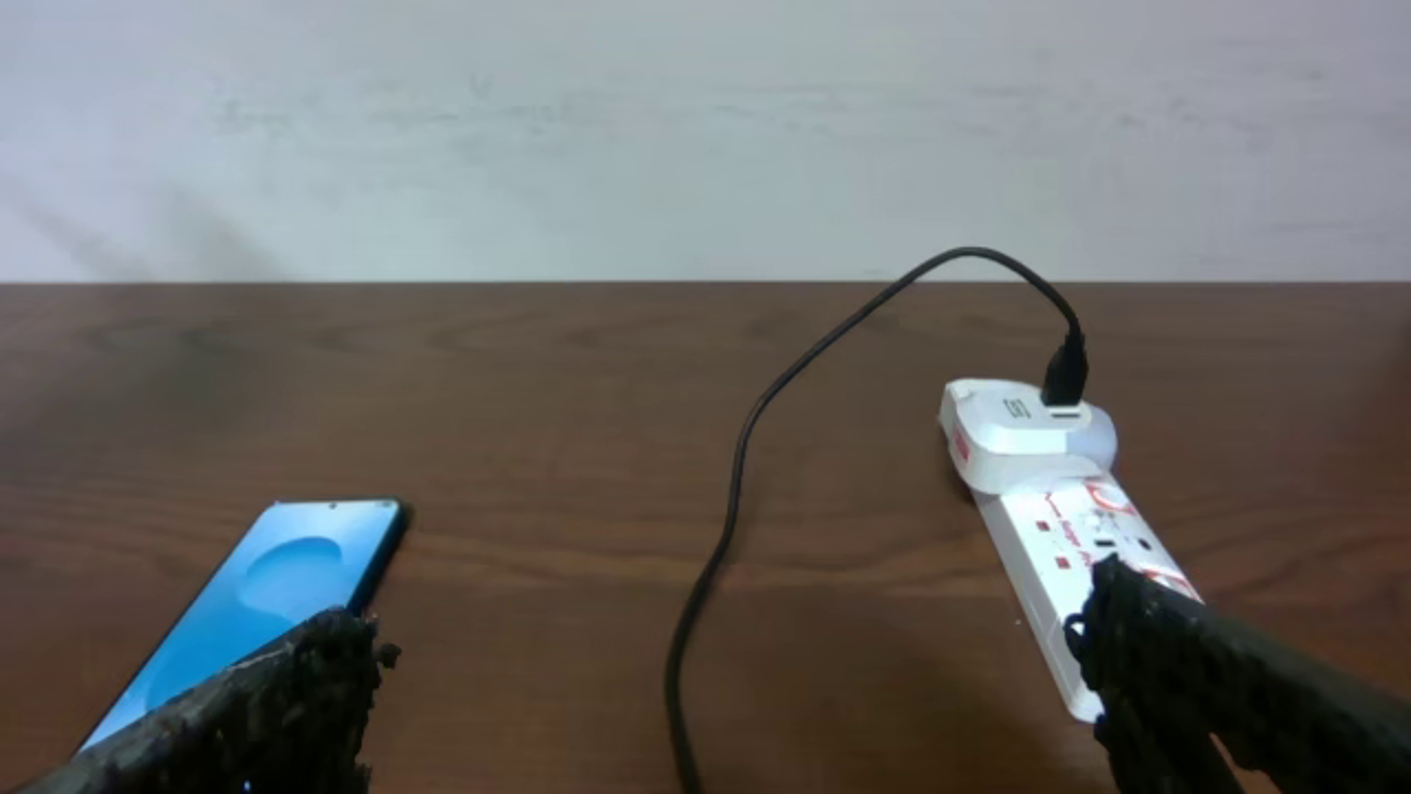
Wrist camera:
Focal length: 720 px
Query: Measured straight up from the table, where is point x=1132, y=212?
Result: 2.4 in
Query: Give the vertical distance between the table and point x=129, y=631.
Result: 0.0 in
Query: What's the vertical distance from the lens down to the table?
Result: 9.6 in
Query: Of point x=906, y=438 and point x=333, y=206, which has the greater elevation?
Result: point x=333, y=206
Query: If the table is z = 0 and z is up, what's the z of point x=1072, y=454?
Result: 1.9 in
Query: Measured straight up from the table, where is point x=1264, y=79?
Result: 6.2 in
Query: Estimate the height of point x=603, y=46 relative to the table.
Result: 7.3 in
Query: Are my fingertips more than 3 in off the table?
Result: yes
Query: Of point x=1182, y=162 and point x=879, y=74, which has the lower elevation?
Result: point x=1182, y=162
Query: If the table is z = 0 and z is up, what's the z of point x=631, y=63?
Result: 6.9 in
